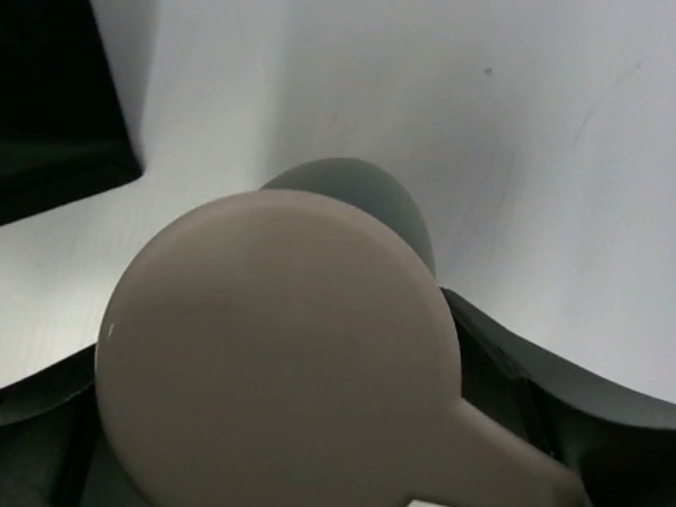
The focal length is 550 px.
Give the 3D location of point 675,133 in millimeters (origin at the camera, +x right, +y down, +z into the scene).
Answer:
(163, -59, 268)

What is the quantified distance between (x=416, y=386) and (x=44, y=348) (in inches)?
10.31

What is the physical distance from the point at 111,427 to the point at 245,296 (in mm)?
27

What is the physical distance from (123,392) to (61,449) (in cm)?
1.2

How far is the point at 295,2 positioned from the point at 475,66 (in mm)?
93

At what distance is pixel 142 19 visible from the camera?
26.4 cm

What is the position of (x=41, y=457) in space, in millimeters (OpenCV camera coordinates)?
(-35, 24, 65)

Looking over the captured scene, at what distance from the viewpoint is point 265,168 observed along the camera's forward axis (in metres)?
0.272

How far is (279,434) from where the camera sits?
0.269ft

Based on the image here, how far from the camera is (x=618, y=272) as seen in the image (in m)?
0.276

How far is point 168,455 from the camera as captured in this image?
0.081 metres

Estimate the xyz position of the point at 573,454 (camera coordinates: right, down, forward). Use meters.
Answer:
(0.028, 0.024, 0.067)

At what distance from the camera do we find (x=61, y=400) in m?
0.076

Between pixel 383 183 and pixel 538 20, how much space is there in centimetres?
10.9

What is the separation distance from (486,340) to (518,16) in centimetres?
21.2

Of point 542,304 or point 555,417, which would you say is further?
point 542,304

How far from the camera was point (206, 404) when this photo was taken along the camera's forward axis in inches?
3.23

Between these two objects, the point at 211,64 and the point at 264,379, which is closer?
the point at 264,379

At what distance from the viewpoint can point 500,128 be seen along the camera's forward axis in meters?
0.269

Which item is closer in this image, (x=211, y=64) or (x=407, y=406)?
(x=407, y=406)

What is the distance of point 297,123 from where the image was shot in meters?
0.269
